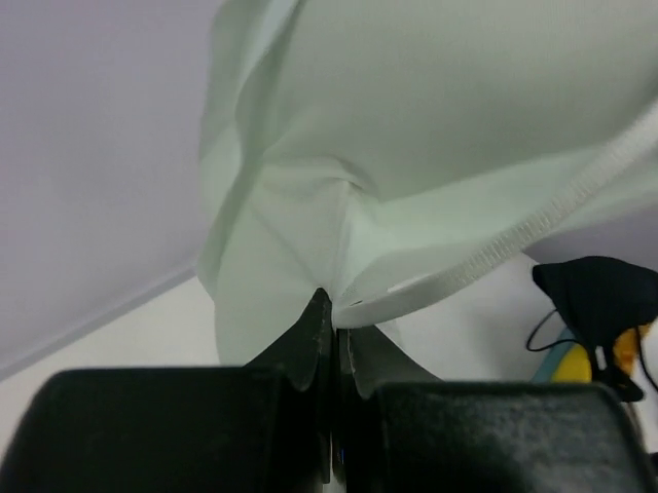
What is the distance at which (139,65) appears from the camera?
0.442m

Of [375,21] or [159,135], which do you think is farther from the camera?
[159,135]

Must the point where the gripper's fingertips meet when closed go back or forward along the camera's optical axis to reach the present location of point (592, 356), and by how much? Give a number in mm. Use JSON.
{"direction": "forward", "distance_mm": 240}

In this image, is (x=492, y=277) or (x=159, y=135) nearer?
(x=159, y=135)

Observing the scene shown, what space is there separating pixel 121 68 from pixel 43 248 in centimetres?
23.9

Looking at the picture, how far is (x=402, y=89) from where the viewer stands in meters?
0.137

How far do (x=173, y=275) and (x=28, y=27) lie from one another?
370 mm

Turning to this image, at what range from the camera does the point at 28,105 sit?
39.9cm

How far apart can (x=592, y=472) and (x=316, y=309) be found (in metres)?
0.093

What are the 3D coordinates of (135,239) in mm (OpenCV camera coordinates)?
(-281, -10, 564)

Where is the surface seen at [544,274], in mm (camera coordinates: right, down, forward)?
(234, 31, 445)

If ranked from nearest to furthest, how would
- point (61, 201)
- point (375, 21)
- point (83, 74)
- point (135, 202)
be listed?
point (375, 21)
point (83, 74)
point (61, 201)
point (135, 202)

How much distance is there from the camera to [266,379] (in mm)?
37

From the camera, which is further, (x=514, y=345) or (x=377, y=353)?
(x=514, y=345)

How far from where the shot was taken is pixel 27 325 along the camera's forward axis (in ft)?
1.744

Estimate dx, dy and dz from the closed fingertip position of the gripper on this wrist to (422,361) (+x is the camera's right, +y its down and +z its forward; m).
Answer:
(0.114, 0.130, 0.377)

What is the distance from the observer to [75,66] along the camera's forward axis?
1.331ft

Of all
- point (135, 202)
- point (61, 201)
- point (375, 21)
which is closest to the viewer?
point (375, 21)

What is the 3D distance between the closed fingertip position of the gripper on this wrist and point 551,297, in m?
0.363

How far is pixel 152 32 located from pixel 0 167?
21.4 centimetres

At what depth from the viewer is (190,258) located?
2.129 feet

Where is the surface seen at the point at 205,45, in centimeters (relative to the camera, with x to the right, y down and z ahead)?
(-15.4, -24.1, 47.6)

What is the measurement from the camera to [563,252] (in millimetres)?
632

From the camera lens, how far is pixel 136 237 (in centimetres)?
56.3

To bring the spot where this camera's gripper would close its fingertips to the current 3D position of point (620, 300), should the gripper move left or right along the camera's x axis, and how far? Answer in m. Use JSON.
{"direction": "right", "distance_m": 0.303}

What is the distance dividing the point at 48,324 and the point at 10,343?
47mm

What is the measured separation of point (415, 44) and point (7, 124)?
1.467 feet
